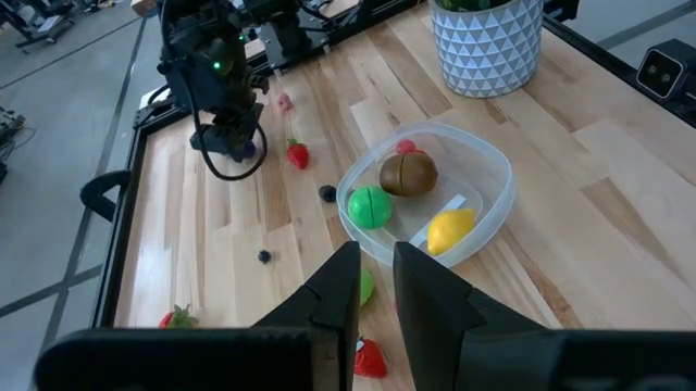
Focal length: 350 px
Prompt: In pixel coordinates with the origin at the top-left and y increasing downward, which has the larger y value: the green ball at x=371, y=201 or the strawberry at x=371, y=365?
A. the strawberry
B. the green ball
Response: A. the strawberry

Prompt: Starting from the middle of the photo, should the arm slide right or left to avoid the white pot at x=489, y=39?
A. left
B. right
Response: A. left

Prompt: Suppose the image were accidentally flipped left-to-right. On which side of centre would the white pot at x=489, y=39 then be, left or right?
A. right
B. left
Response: B. left

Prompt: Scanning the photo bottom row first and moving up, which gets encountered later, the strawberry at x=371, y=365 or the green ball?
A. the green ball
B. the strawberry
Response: A. the green ball

